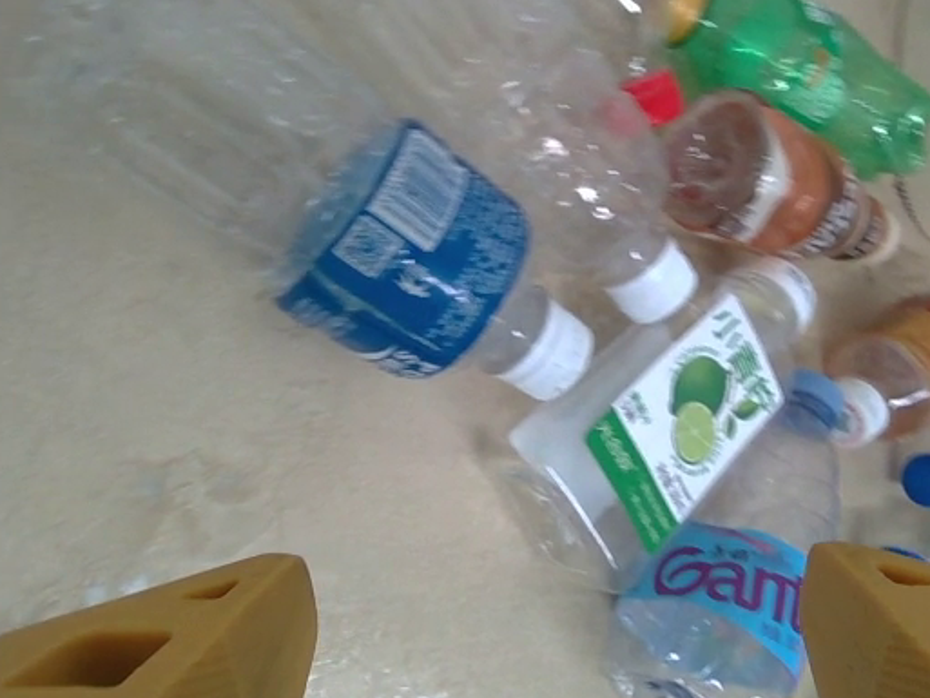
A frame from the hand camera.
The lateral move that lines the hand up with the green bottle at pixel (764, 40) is 0.09m to the right.
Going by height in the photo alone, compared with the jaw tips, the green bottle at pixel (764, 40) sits higher.
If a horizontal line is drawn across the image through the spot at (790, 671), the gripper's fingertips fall above it.
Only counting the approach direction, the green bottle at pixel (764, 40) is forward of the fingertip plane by 0.25m.
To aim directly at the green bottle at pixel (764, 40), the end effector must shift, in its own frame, up.
